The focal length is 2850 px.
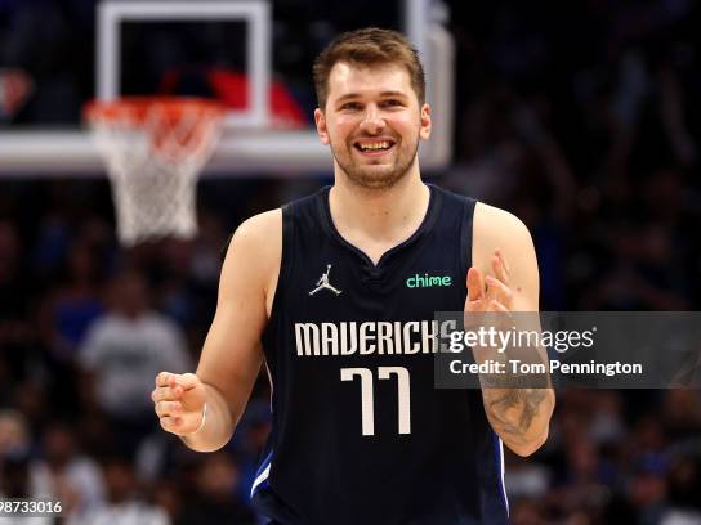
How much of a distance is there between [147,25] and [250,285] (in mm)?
9678

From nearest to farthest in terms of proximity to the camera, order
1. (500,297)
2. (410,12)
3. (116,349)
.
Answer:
(500,297), (410,12), (116,349)

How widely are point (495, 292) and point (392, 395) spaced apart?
0.71m

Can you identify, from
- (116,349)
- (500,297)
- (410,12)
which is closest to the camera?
(500,297)

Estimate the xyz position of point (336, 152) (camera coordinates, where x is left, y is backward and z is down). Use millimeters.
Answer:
(42, -8899, -344)

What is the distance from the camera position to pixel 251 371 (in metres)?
9.33

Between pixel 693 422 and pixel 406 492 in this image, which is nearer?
pixel 406 492

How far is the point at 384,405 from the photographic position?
28.8 feet

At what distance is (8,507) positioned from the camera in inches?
436

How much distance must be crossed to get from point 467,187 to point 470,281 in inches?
644

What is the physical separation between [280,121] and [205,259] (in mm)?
5108

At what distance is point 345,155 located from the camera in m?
8.85

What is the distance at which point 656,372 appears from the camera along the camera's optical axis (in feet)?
31.2

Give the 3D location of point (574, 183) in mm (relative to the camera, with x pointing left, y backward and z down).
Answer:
(-1987, -25351, -704)

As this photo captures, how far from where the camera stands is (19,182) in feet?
82.4

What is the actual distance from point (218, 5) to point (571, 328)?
373 inches

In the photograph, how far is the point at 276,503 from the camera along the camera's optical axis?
897 cm

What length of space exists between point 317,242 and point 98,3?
10623mm

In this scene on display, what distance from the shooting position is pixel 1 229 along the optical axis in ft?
77.6

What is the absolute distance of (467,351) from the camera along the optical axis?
8725mm

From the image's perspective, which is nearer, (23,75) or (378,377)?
(378,377)

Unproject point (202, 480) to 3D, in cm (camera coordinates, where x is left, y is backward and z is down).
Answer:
(100, -1927, 147)

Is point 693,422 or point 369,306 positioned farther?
point 693,422
